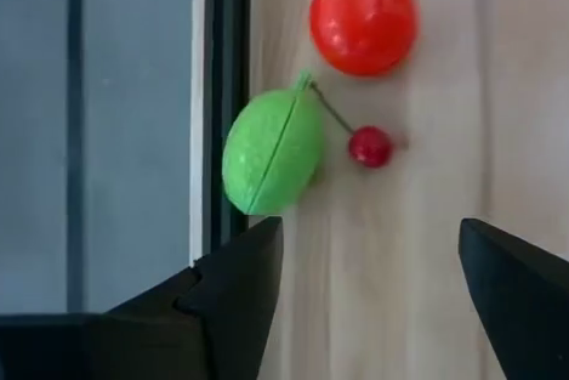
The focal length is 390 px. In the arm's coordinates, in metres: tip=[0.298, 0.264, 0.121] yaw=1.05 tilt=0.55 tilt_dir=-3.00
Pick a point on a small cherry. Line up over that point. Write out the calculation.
Small cherry: pixel (369, 146)
Spot straight below the gripper: (428, 215)
Error right in the picture ≈ -0.025 m
Error up in the picture ≈ 0.036 m
Picture right, in the arm's axes = (cos(yaw), sin(yaw)) = (cos(1.05), sin(1.05)) = (0.498, 0.867)
Picture up, in the arm's axes = (-sin(yaw), cos(yaw)) = (-0.867, 0.498)
Move = error right · picture right + error up · picture up = -0.025 · (0.498, 0.867) + 0.036 · (-0.867, 0.498) = (-0.044, -0.004) m
Target = tip + move = (0.298, 0.264) + (-0.044, -0.004) = (0.254, 0.260) m
Length of the move = √((-0.044)² + (-0.004)²) = 0.044 m
Already lined up (within 0.02 m)? 0.044 ≥ 0.02, so no
